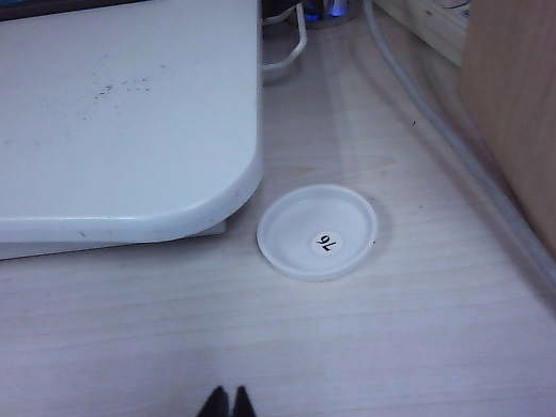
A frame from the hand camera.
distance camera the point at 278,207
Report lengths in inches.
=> It's about 11.4 inches away.
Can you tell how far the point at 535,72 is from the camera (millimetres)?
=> 237 millimetres, roughly.
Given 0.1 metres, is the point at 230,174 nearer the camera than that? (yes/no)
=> no
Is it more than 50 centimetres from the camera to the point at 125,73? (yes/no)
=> no
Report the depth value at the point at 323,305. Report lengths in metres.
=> Around 0.241 metres.
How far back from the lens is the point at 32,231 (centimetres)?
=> It's roughly 23.5 centimetres from the lens.
